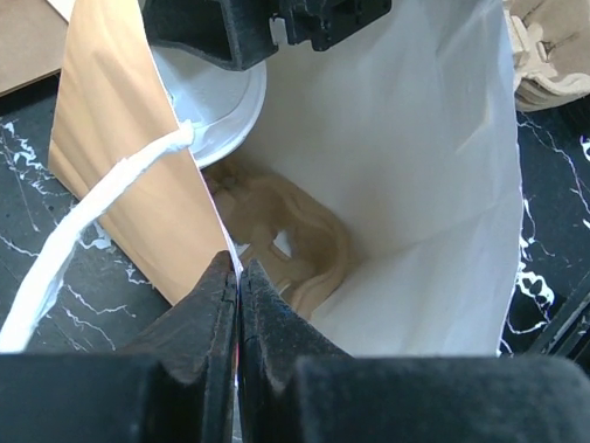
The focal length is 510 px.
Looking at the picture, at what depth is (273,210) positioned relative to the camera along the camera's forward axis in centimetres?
34.9

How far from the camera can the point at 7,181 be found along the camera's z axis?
343 millimetres

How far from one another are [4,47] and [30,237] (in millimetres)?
133

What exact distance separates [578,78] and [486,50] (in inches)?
11.81

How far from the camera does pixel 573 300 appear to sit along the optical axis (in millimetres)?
494

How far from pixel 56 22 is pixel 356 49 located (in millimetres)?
230

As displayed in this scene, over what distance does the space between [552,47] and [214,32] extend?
1.285 ft

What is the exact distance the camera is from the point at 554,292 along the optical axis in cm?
48.8

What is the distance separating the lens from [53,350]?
0.341 meters

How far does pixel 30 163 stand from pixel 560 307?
47.2cm

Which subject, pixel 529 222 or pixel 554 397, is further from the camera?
pixel 529 222

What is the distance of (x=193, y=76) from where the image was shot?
0.723 ft

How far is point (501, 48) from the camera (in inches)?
7.07

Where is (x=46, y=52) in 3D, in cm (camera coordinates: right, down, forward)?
(-17.1, -11.7, 32.8)

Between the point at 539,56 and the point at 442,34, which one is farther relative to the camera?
the point at 539,56

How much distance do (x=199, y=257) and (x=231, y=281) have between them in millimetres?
47

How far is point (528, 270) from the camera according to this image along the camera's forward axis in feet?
1.581

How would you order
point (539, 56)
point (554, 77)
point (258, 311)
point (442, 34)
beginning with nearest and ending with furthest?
point (258, 311) → point (442, 34) → point (554, 77) → point (539, 56)

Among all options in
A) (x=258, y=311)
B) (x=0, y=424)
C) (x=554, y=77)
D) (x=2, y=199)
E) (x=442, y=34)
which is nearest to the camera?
(x=0, y=424)

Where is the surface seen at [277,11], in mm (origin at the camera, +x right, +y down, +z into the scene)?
(-6, -70, 166)

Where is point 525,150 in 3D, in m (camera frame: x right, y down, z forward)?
(0.217, -0.068, 0.498)

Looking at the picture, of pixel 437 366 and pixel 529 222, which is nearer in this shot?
pixel 437 366

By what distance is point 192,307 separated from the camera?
0.101 metres
